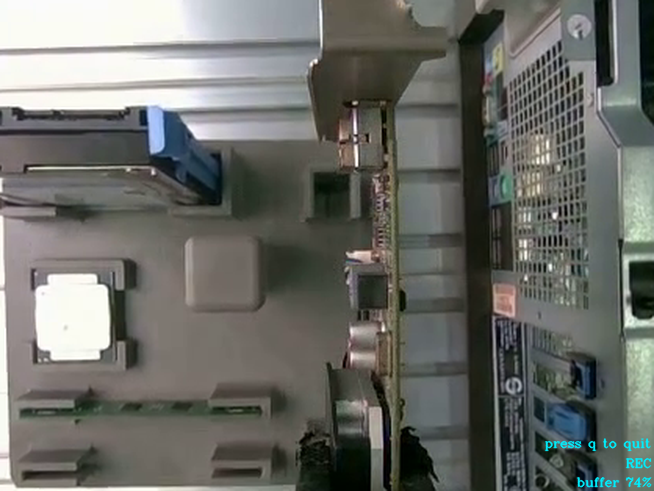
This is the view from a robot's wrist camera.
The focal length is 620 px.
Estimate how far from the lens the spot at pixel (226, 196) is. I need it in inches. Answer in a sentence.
The spot at pixel (226, 196) sits about 13 in away.
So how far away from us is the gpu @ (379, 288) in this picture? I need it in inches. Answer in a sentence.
Its depth is about 6 in.
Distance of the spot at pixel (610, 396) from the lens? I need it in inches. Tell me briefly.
Approximately 9 in.
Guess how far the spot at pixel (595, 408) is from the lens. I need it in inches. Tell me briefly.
Estimated at 9 in.
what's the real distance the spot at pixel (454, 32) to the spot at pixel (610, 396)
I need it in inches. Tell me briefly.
Around 10 in.
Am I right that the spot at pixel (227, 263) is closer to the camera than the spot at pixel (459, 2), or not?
Yep
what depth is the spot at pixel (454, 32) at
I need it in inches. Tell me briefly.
About 15 in from the camera.
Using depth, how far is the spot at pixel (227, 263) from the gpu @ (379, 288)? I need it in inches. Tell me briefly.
Somewhere around 4 in.
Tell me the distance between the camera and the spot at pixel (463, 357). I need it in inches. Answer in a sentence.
The camera is 15 in from the spot at pixel (463, 357).
